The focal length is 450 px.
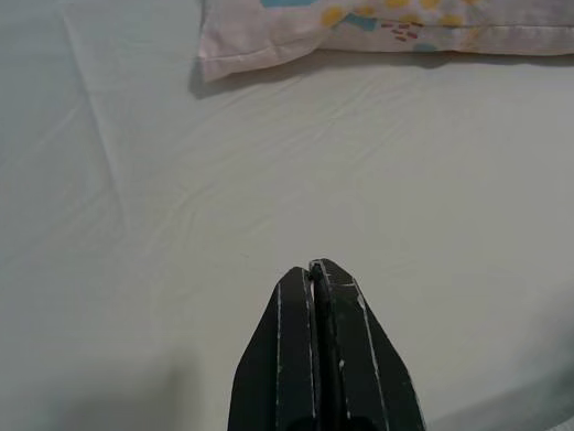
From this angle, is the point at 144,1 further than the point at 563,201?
Yes

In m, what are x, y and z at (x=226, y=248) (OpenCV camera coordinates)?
(-0.047, 0.026, 0.344)

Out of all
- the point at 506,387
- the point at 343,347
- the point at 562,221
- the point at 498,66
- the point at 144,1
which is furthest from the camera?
the point at 144,1

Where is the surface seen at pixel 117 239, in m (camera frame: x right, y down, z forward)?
(-0.140, 0.020, 0.367)

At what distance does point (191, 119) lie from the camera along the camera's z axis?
406 mm

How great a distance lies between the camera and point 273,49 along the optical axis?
1.179 ft

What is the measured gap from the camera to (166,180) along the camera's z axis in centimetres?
38.3

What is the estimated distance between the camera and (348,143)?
362 mm

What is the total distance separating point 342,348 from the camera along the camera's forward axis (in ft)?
0.239

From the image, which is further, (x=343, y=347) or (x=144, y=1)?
(x=144, y=1)

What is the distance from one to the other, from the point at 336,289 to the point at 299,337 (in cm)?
1.4

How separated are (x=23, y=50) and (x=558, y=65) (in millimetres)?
541

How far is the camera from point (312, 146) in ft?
1.204

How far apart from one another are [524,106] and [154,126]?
311 millimetres

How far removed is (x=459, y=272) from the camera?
0.312 metres

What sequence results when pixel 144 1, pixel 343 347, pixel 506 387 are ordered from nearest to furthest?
1. pixel 343 347
2. pixel 506 387
3. pixel 144 1

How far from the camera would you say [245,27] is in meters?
0.352

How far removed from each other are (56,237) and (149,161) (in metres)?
0.103

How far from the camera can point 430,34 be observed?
343mm

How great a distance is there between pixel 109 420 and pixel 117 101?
0.291m

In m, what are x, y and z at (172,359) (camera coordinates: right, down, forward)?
(-0.082, 0.104, 0.316)

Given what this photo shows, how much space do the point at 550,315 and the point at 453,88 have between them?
0.608 ft

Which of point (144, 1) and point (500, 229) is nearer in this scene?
point (500, 229)
